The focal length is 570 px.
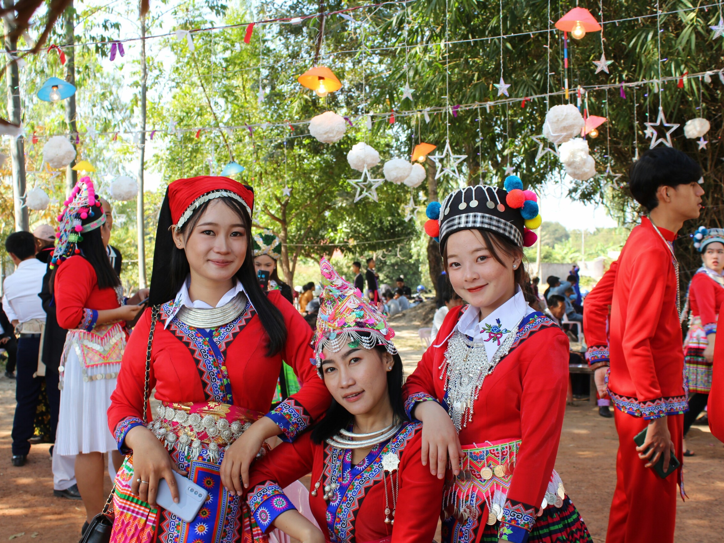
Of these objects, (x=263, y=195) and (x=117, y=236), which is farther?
(x=117, y=236)

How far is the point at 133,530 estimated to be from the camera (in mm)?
1674

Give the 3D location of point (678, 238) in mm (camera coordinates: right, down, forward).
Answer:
(4439, -469, 8108)

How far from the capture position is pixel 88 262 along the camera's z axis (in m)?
3.13

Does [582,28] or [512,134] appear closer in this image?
[582,28]

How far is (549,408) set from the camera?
1.49m

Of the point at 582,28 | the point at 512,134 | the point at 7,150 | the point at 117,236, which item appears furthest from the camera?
the point at 117,236

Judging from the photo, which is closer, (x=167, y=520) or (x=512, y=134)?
(x=167, y=520)

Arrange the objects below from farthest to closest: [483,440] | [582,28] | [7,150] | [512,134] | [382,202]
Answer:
[382,202] → [7,150] → [512,134] → [582,28] → [483,440]

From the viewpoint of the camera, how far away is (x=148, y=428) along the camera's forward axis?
1.75 metres

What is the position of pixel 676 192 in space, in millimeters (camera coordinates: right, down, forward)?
(1306, -329, 2398)

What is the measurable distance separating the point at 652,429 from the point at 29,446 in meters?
4.60

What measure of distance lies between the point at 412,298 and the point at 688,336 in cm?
1914

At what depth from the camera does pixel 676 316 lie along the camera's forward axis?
2.36 metres

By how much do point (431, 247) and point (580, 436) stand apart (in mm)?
8932

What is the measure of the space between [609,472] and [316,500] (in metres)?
3.40

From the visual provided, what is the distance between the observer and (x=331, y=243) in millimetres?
22038

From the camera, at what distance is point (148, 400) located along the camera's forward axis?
6.10ft

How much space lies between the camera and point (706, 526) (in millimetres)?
3380

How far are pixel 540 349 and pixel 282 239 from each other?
17.1 meters

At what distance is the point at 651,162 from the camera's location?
8.01 ft

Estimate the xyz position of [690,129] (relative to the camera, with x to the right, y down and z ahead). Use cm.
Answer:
(339, -146, 596)

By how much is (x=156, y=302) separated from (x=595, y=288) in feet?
6.74
